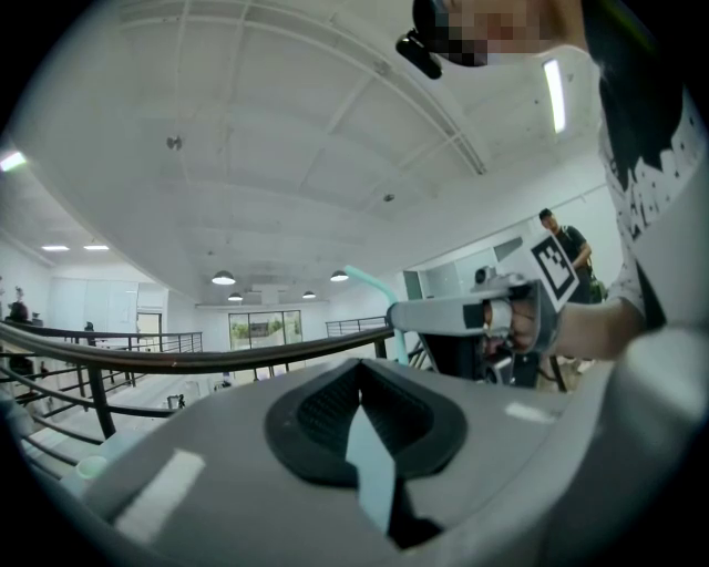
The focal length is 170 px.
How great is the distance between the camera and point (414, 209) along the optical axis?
370.3cm

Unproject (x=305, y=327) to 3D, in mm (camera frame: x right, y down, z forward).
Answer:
(-2095, 1947, 6637)

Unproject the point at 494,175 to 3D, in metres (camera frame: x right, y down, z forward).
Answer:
(2.708, -2.053, 2.364)

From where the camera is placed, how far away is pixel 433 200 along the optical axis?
11.021 feet

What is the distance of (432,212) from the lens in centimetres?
340.5

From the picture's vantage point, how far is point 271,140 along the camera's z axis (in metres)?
1.78

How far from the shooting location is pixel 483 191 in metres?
2.59

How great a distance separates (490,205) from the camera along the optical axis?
254.5cm

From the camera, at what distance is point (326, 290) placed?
23.933ft

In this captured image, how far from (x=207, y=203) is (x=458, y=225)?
16.361ft

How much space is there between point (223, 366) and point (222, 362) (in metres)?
0.01

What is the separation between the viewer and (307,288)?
7.04m

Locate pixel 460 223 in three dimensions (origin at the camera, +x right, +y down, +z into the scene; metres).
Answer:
(2.154, -1.185, 3.011)

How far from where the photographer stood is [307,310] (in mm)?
6819
